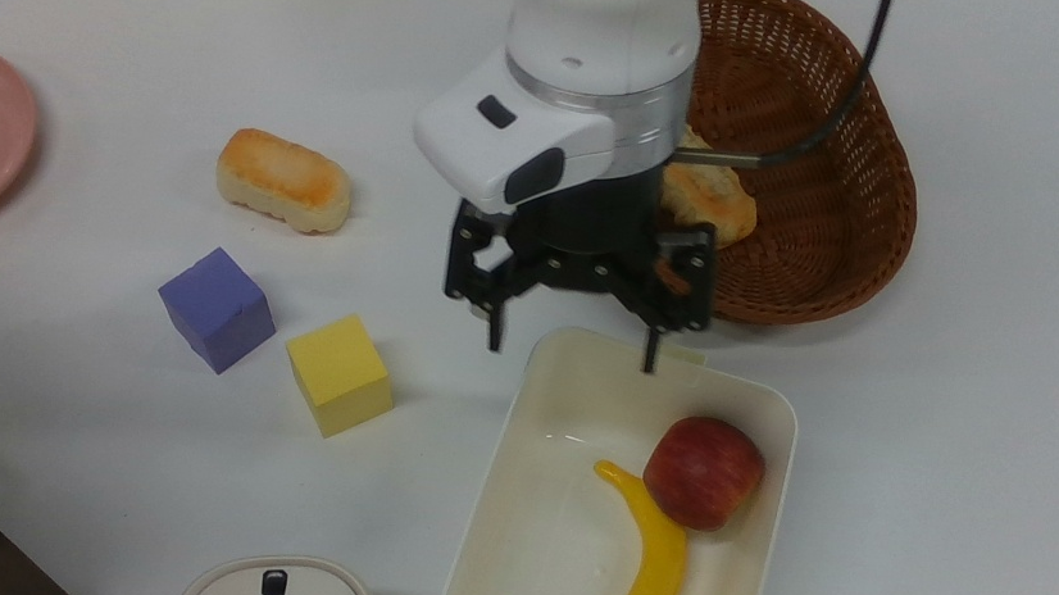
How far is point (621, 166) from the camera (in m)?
0.522
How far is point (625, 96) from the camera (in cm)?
49.2
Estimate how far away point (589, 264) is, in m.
0.614
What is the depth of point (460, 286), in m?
0.646
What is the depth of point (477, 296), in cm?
65.7
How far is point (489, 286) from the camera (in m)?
0.647
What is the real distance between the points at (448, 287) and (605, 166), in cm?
15.6
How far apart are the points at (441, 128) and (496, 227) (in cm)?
11.2
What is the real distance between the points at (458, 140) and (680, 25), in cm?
10.6
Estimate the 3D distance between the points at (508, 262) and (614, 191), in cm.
11.5
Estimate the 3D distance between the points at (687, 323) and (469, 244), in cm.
12.9
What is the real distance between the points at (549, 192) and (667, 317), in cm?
12.3
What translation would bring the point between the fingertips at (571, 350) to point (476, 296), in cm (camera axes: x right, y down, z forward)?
-5.7, -3.0, -3.0
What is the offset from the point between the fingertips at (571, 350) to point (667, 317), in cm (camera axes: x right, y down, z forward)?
4.9, -1.7, -5.1
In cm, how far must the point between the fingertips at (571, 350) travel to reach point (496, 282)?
7.5
